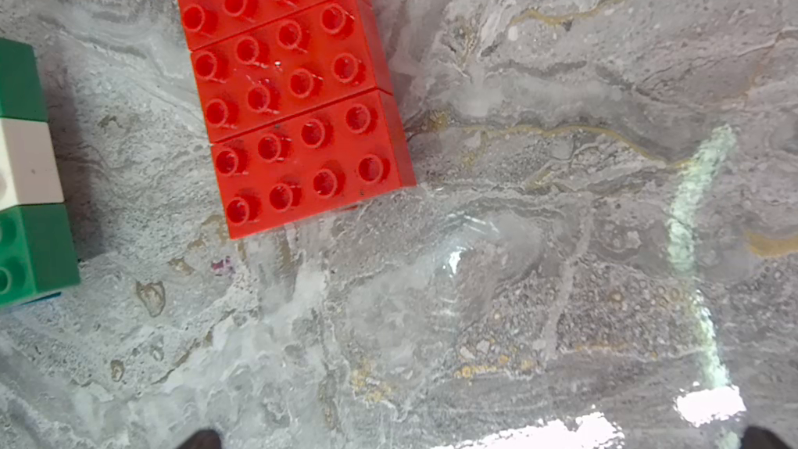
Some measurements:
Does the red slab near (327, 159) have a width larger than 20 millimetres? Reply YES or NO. YES
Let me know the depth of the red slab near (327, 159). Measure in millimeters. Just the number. 178
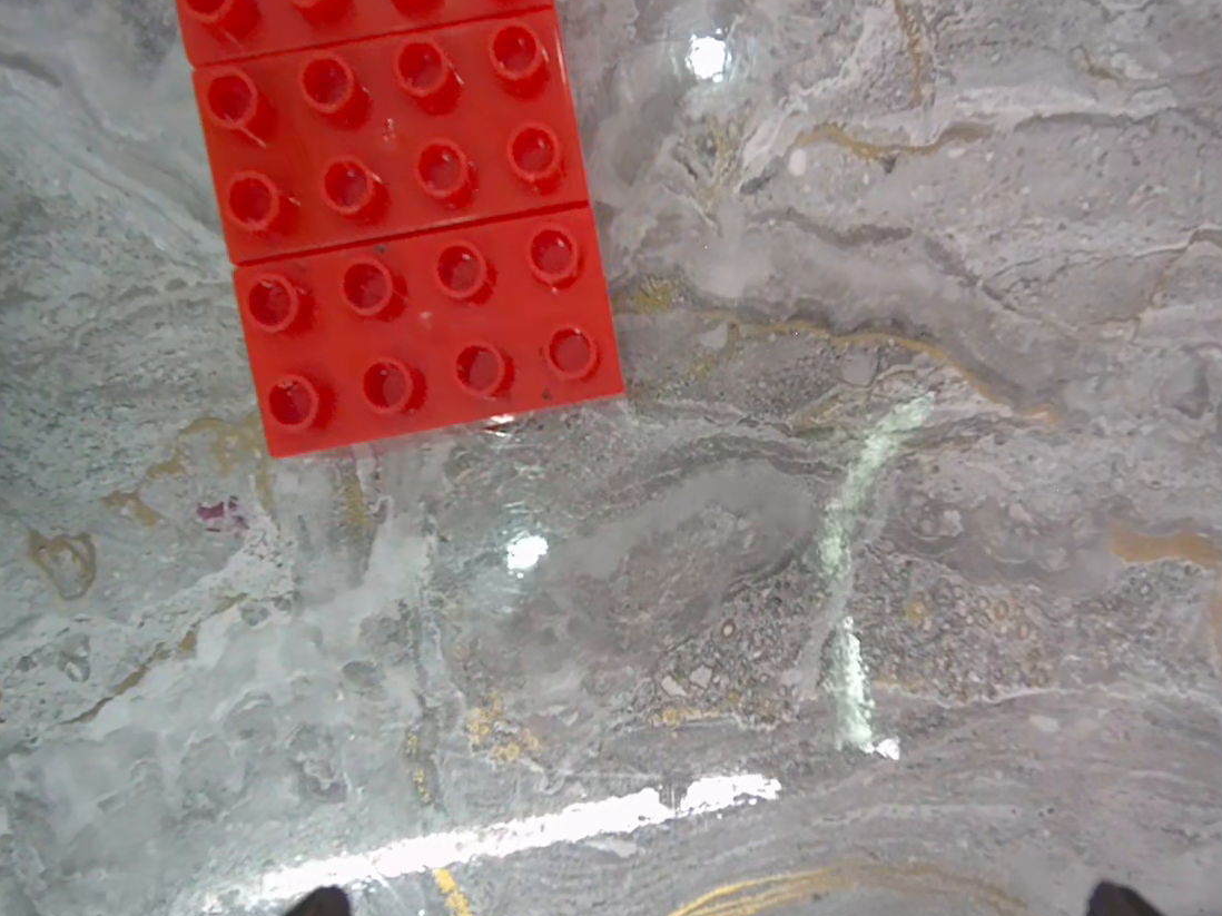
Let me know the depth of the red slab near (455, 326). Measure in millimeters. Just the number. 134
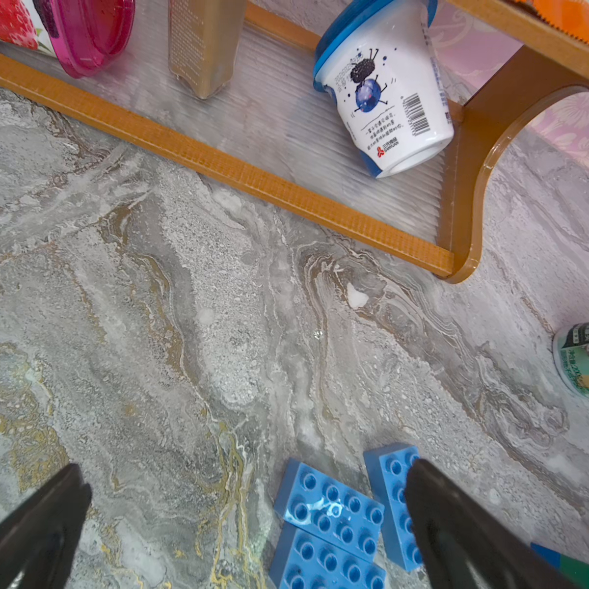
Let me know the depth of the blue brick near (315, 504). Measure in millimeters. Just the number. 202
